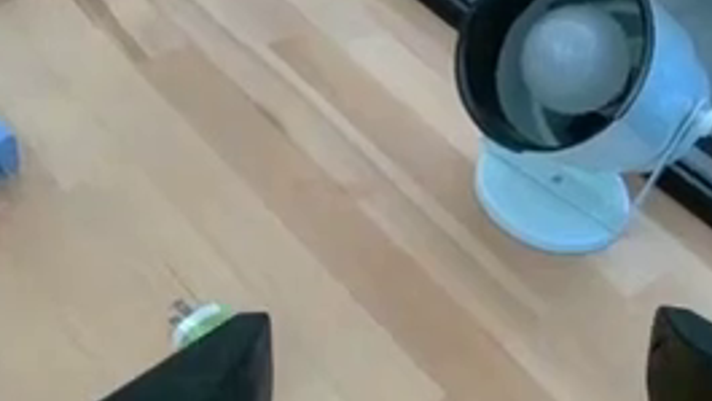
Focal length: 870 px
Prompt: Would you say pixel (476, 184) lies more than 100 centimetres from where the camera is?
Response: no

